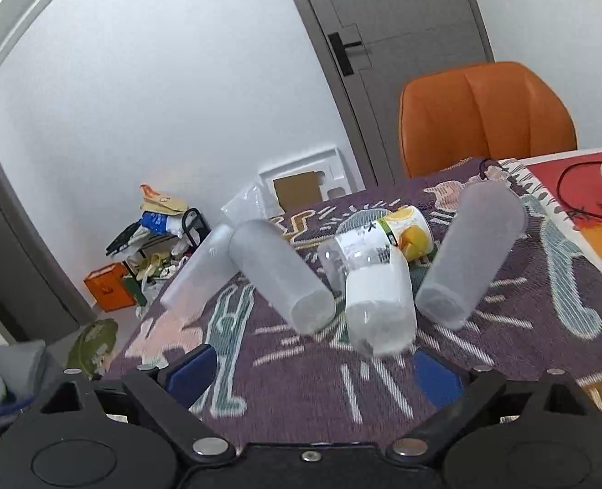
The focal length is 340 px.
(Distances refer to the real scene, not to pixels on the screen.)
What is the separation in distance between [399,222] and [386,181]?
1.454m

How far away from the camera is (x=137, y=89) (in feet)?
5.357

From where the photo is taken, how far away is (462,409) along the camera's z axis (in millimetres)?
65

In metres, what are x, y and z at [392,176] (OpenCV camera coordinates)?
(0.476, -0.362, 1.721)

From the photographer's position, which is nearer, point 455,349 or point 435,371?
point 435,371

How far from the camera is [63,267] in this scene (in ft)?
7.398

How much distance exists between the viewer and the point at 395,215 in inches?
14.63

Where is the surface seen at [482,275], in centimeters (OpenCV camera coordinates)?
(15.8, 2.5, 26.7)

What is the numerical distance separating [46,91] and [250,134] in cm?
149.6

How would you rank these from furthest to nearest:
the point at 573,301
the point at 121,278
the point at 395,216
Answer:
the point at 121,278, the point at 395,216, the point at 573,301

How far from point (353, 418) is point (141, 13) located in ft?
6.700

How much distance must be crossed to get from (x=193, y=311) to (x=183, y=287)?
0.124 feet

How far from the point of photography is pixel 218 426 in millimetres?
282

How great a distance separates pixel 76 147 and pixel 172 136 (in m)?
0.749

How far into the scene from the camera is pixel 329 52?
1.449 metres

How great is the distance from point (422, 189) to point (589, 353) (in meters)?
0.376

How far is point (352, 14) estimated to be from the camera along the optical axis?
1336 millimetres

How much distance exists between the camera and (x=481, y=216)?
0.977 feet

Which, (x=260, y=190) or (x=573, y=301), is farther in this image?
(x=260, y=190)

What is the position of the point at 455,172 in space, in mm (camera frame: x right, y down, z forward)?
(263, -127, 535)

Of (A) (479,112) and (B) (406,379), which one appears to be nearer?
(B) (406,379)

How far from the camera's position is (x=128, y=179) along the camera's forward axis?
1.930 meters

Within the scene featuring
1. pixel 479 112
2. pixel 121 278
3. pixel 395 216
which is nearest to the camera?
pixel 395 216
